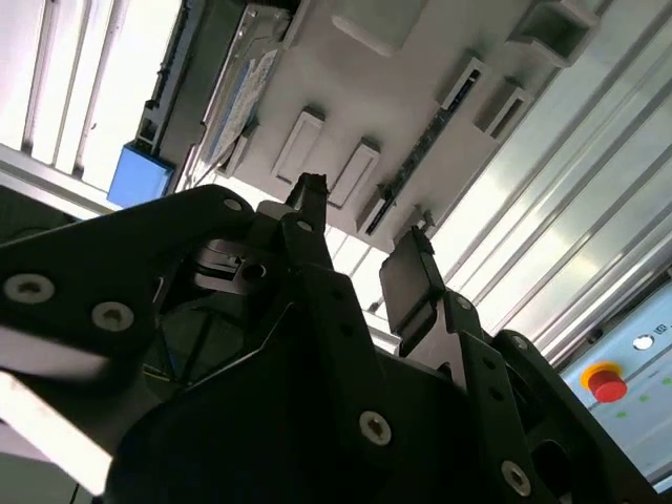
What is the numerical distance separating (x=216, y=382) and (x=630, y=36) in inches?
13.67

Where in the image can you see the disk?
(248, 89)

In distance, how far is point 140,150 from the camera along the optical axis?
16.4cm

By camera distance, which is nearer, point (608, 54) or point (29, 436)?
point (29, 436)

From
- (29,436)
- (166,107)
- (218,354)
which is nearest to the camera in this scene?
(29,436)

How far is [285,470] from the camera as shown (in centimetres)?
6.1

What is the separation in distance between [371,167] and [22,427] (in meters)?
0.273

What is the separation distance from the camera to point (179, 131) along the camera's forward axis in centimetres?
16.1

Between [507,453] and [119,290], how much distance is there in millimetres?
71

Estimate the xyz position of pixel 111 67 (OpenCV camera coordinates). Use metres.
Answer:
(-0.159, -0.130, 0.295)

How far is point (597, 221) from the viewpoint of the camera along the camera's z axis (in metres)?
0.347

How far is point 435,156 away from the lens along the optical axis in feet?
1.034

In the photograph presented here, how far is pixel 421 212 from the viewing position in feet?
1.107

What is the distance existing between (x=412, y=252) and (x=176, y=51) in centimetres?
11.0

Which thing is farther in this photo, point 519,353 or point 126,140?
point 126,140

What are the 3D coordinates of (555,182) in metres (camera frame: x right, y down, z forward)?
(0.178, -0.054, 0.332)

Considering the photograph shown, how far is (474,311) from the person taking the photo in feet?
0.393

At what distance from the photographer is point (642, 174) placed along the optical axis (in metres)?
0.327
